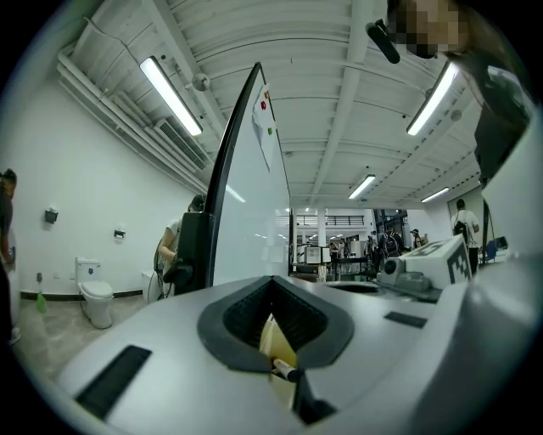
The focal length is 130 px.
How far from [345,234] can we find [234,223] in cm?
442.0

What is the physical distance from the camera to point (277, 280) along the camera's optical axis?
0.10m

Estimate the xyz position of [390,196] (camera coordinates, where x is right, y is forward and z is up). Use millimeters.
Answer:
(4165, 3528, 678)

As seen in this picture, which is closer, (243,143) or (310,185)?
(243,143)

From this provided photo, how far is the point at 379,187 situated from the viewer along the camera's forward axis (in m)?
3.20

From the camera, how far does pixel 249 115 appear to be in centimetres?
23.4

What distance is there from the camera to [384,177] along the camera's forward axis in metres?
2.73

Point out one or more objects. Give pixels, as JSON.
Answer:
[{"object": "yellow holder", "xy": [276, 344]}]

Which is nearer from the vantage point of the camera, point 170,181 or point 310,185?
point 170,181

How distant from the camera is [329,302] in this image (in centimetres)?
6.0

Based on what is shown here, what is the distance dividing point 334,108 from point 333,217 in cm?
311.3

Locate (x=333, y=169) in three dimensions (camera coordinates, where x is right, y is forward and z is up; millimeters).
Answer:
(1461, 2809, 1117)

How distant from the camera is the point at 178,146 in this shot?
1.99 meters

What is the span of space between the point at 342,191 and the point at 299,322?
426.2 cm

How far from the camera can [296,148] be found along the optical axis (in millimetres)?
2311

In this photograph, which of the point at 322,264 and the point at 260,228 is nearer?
the point at 260,228

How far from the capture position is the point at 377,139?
1739 mm

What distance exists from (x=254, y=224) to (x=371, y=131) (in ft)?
8.59
